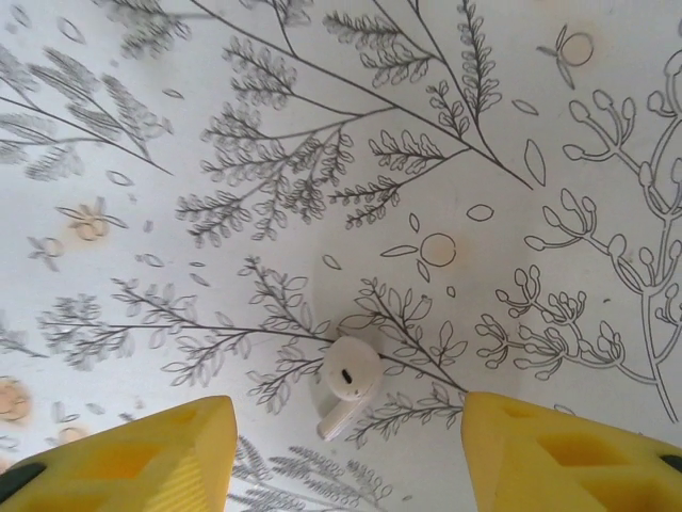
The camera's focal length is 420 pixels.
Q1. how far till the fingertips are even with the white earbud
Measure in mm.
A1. 18 mm

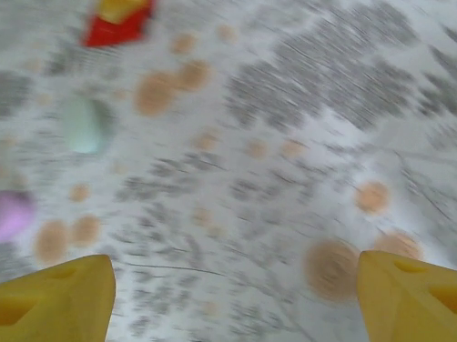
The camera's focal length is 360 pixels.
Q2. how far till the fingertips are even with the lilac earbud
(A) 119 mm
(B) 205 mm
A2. B

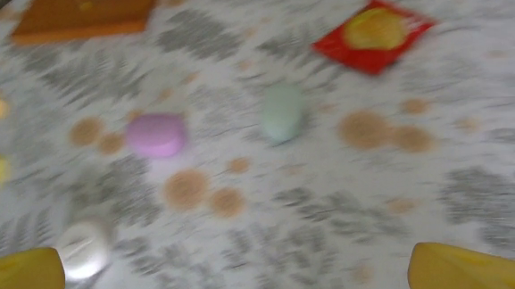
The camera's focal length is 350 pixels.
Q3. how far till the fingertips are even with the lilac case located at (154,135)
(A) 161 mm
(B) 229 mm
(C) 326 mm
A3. B

